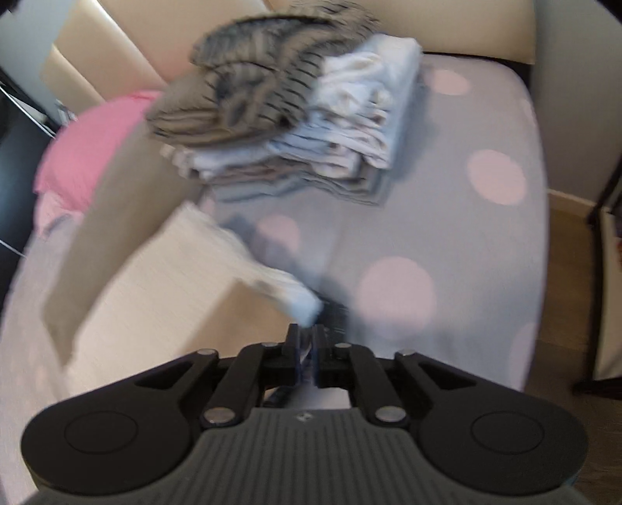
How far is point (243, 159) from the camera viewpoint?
0.985ft

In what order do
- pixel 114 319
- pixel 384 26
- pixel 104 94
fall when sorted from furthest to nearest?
pixel 104 94, pixel 384 26, pixel 114 319

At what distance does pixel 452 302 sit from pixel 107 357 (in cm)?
33.6

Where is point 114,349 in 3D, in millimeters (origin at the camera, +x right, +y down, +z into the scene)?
(-195, 91, 242)

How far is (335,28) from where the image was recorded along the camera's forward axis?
8.38 inches

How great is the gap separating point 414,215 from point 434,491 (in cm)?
25.9

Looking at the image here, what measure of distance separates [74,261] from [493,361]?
0.590 metres

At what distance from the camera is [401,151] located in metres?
0.302

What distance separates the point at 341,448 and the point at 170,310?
0.232 meters

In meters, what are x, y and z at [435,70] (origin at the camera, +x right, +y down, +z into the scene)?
(0.203, -0.298, 0.348)

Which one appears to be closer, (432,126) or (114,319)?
(114,319)

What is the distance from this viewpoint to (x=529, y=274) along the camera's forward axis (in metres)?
0.197

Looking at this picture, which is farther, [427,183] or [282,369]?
[427,183]

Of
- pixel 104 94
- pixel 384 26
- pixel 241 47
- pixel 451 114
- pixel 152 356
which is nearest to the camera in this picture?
pixel 241 47

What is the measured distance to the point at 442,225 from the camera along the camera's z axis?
9.76 inches

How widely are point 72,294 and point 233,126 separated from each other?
15.00 inches

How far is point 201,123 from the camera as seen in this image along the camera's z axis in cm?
21.7

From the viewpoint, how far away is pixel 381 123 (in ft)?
0.730

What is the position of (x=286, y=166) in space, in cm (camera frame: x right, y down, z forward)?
(-2.0, -10.0, 29.5)

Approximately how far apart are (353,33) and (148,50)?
0.670 metres

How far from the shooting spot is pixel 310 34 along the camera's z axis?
0.195 metres

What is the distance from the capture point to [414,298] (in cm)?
23.1
